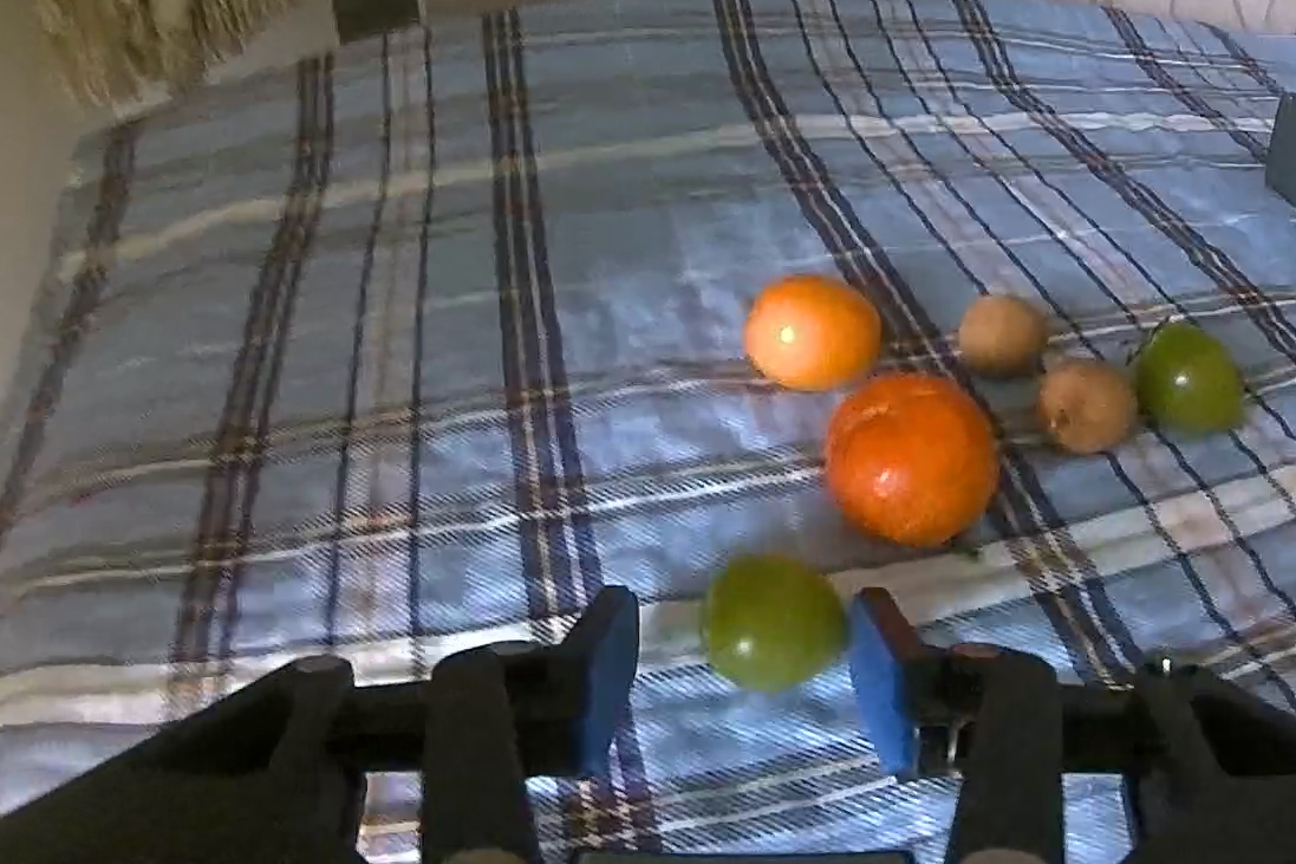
To spot the plaid cloth near (382, 368) near the beginning of an edge-to-edge sweep of the photo, should the sweep begin at the right or left edge? left
Sweeping your gaze down the frame from its upper edge, which would you notice first, the big orange near (907, 447) or the green fruit near (769, 618)? the big orange
